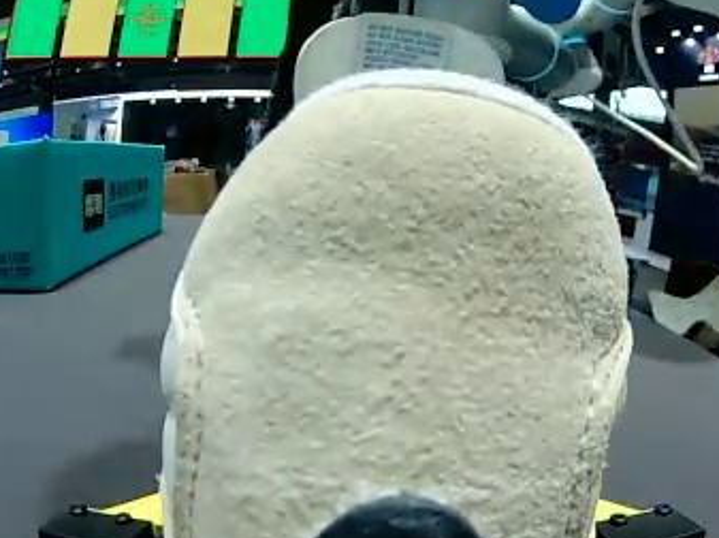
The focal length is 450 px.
How far away does the shoe at x=395, y=353 sit from the point where this was shot? -> 0.05 m.
How far does the point at x=214, y=16 lie from the point of view of this shot? -> 4.28 m.
What's the depth to the point at x=709, y=144? -> 2.82 m.
distance from camera to the point at x=709, y=154? -> 2.83 m.
